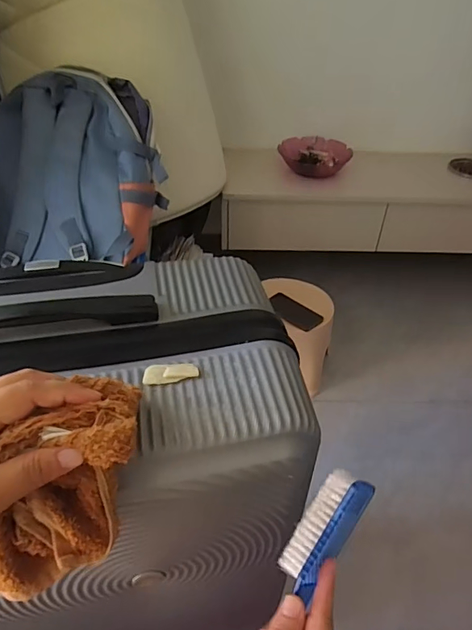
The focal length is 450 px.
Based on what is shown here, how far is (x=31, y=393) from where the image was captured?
0.274 m

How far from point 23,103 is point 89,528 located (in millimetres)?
1009

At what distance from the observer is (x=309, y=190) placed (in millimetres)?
1580

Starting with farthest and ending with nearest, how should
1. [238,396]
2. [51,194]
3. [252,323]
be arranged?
[51,194] → [252,323] → [238,396]

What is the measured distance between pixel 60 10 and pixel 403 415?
1360 millimetres

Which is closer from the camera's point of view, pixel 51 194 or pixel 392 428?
pixel 51 194

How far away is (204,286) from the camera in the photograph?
1.564ft

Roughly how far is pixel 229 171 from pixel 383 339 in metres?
0.814

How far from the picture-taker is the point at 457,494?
3.634 feet

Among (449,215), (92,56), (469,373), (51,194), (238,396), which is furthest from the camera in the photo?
(449,215)

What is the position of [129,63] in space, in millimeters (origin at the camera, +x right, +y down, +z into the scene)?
(-262, -620, 1173)

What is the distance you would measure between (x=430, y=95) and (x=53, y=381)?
1.714 metres

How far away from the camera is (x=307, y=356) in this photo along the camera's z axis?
49.39 inches

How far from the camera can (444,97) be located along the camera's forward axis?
1.585 m

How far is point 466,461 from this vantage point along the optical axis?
1.187m

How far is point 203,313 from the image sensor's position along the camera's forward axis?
446 millimetres

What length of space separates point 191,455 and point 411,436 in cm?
111.8

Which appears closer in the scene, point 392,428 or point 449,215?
point 392,428

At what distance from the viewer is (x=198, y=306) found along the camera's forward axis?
0.451 meters

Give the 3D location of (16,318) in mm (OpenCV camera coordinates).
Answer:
(-197, 4, 414)

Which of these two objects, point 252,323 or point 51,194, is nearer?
point 252,323

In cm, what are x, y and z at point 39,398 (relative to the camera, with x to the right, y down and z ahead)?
(-11.9, 5.2, 27.6)

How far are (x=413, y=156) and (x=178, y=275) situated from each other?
144.0 cm
